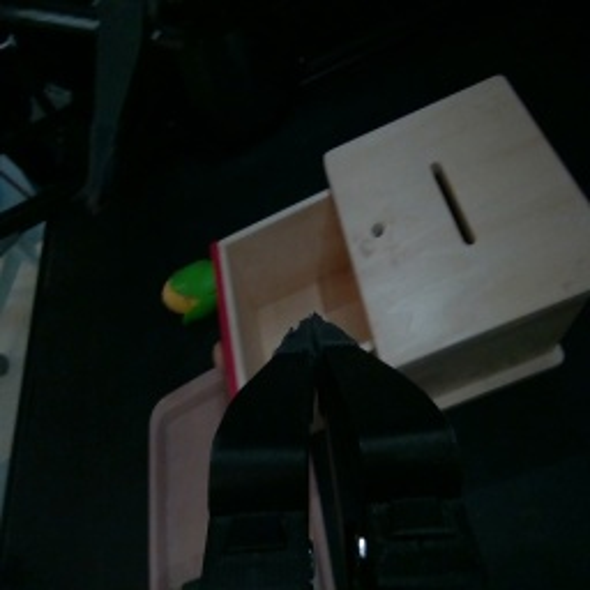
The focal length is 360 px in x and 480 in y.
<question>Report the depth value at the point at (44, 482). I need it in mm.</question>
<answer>Along the camera's viewing axis, the point at (44, 482) is 361 mm out.</answer>
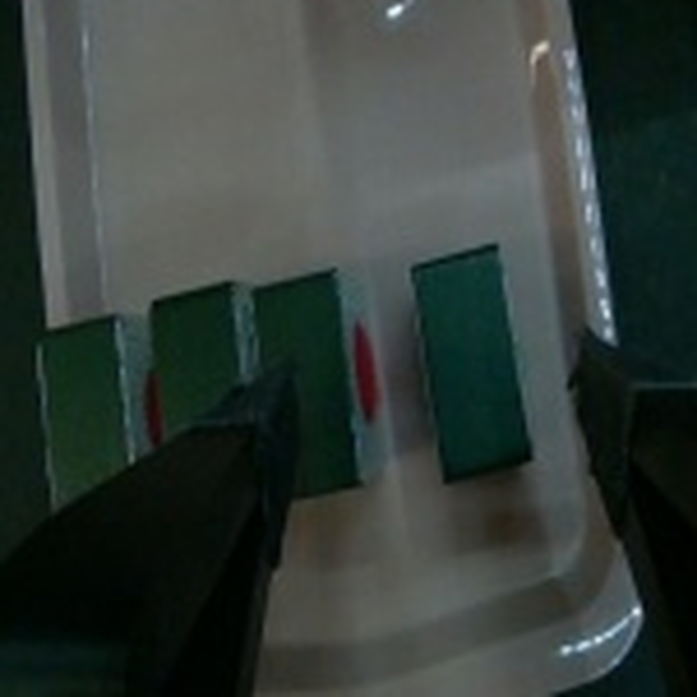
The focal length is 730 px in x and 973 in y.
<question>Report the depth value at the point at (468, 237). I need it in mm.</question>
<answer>Along the camera's viewing axis, the point at (468, 237) is 186 mm out.</answer>
